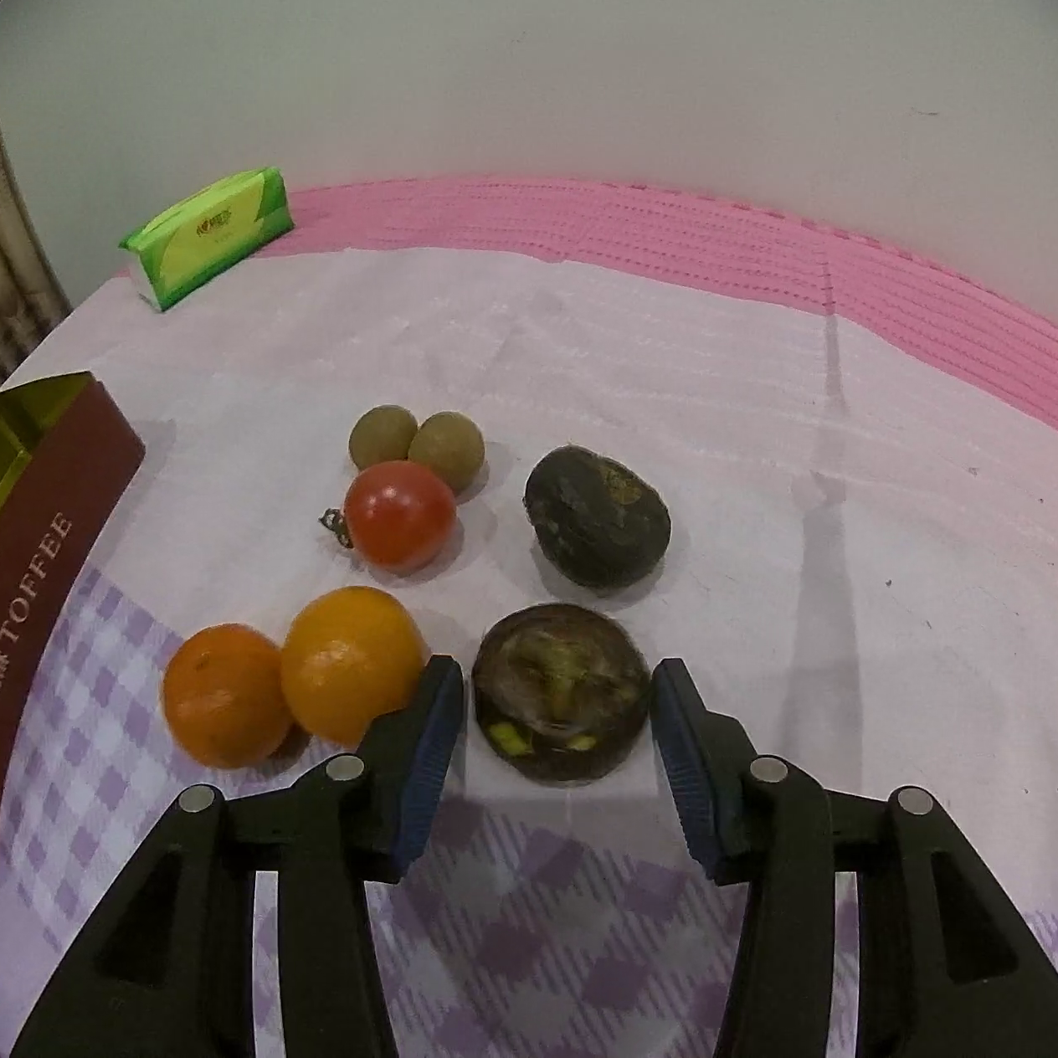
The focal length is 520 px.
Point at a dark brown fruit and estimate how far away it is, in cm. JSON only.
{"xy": [558, 678], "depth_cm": 10.1}
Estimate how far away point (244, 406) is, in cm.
19.7
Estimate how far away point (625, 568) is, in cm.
12.5
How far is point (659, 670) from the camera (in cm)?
11.1
